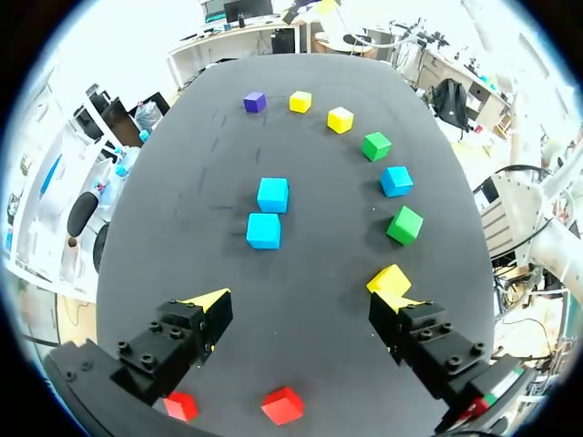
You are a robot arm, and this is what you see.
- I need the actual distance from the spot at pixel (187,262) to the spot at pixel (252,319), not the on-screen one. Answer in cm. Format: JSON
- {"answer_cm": 10.8}
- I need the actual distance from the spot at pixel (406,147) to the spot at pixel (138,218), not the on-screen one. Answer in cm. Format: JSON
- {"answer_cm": 47.1}
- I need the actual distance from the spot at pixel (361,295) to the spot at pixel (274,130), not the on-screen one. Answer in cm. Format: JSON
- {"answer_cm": 27.8}
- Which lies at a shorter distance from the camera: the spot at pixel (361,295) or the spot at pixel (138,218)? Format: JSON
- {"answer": "spot at pixel (361,295)"}
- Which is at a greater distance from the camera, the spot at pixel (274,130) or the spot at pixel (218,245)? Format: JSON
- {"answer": "spot at pixel (274,130)"}
